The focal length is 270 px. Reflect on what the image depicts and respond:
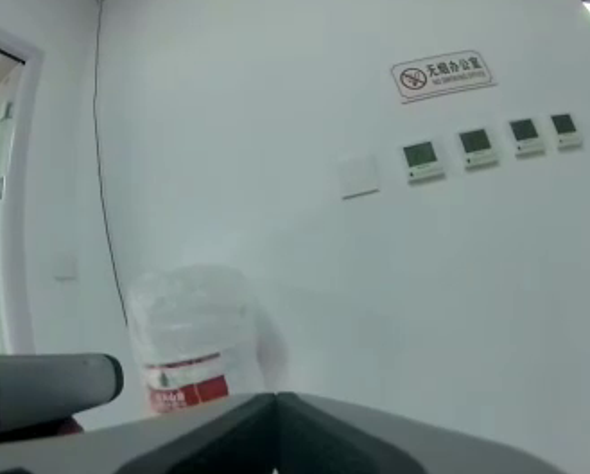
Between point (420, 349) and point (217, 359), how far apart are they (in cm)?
42.8

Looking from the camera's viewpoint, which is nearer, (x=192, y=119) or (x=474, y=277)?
(x=474, y=277)

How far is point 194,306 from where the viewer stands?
1.402 feet

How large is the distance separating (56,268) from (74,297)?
0.417 ft

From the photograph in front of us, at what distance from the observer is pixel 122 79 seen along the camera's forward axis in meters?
0.913

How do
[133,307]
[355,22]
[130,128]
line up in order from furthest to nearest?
1. [130,128]
2. [355,22]
3. [133,307]

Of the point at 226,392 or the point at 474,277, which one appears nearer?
the point at 226,392

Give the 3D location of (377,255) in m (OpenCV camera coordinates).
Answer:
(0.183, 0.040, 0.590)

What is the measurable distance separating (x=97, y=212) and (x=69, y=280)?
282 mm

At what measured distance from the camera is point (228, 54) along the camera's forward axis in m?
0.769

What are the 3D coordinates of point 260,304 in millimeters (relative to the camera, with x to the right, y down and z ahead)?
(-83, 166, 648)

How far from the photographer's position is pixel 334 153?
2.102ft

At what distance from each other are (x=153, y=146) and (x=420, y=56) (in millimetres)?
825

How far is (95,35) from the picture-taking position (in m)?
1.071

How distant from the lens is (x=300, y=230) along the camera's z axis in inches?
25.28

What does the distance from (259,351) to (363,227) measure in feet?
1.286

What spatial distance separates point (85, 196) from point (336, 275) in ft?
3.238

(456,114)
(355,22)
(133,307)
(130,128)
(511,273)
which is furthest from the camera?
(130,128)

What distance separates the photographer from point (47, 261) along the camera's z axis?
74.4 centimetres

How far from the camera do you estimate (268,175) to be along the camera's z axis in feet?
2.234

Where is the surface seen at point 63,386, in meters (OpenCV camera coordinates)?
(-0.096, 0.062, 0.080)

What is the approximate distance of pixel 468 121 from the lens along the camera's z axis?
1.848 ft

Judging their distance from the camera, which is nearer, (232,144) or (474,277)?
(474,277)
